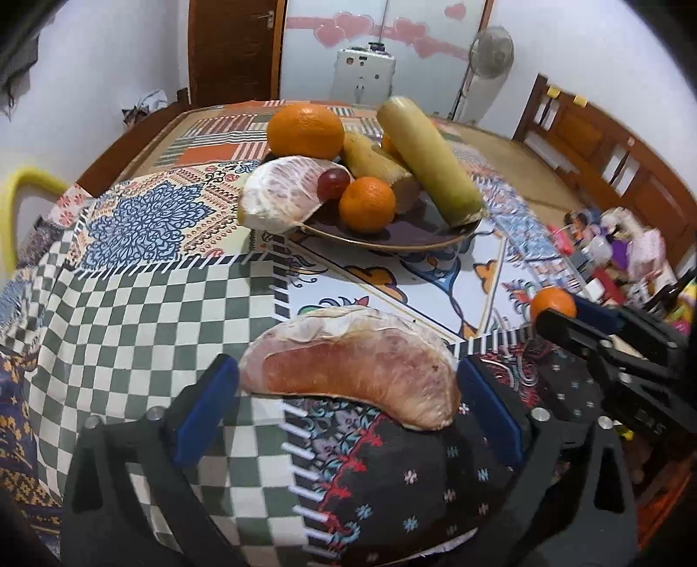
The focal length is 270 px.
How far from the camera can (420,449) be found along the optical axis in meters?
0.104

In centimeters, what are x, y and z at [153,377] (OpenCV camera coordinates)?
(-10.4, 5.1, 10.7)

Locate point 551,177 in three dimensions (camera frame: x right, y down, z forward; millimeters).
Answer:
(1053, -539, 1020)

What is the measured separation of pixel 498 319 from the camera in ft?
0.525

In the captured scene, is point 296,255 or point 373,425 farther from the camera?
point 296,255

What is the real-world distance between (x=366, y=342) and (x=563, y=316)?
0.113 m

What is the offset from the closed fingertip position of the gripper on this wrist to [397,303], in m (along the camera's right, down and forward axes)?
(0.029, -0.021, 0.028)

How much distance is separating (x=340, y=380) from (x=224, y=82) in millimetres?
2803

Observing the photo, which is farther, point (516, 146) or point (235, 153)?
point (516, 146)

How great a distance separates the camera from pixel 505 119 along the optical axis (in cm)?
136.6

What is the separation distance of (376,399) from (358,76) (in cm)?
177.0

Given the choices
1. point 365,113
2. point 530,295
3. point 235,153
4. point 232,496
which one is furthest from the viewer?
point 365,113

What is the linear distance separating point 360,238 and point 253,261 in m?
0.072

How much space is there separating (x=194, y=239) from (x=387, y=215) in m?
0.141

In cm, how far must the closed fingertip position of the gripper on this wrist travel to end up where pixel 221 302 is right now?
7.9

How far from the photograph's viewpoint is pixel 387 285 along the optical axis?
16.7 cm

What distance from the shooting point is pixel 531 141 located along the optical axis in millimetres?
1186

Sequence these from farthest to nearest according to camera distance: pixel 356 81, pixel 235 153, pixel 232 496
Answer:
pixel 356 81 > pixel 235 153 > pixel 232 496

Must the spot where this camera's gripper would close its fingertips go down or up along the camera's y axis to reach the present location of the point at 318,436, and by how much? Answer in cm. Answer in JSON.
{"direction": "down", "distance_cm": 3.5}

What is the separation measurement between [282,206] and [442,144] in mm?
122

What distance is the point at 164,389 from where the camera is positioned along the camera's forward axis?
105 millimetres

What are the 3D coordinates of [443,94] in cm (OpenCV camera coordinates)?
(76.6, -151.7, 170.1)

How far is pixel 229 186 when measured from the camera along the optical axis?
225 mm

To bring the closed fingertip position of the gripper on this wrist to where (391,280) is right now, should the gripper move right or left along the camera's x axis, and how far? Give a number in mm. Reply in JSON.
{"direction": "right", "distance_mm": 27}

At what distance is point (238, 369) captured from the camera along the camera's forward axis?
105mm

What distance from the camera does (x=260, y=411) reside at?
109mm

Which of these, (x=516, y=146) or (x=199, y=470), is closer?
(x=199, y=470)
